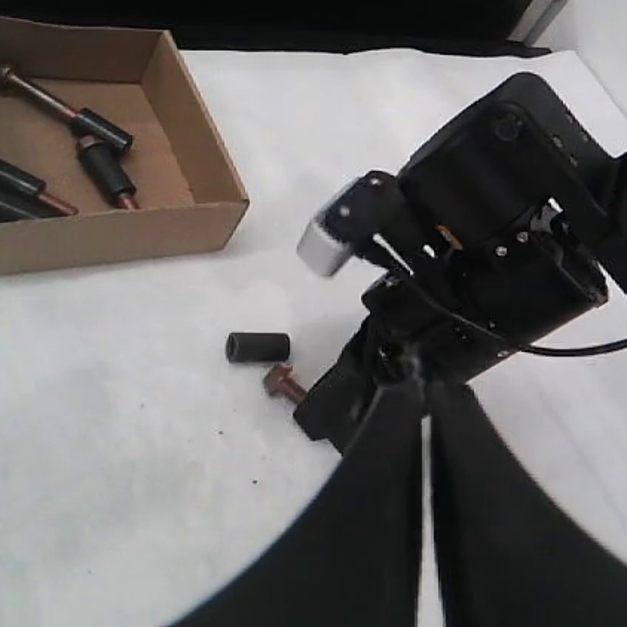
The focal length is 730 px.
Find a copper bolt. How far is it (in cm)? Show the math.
Pixel: (281, 385)
Edges: (272, 367), (294, 404)
Span in pixels = √((294 - 272)² + (404 - 367)²) = 43 px
Physical span ≈ 2.5 cm
Depth = focal length × physical span / span in pixels = 730 × 2.5 / 43 = 42.4 cm
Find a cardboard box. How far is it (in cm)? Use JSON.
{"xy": [128, 76], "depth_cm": 51.3}
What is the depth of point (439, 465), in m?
0.098
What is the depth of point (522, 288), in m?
0.312
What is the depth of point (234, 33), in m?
0.636
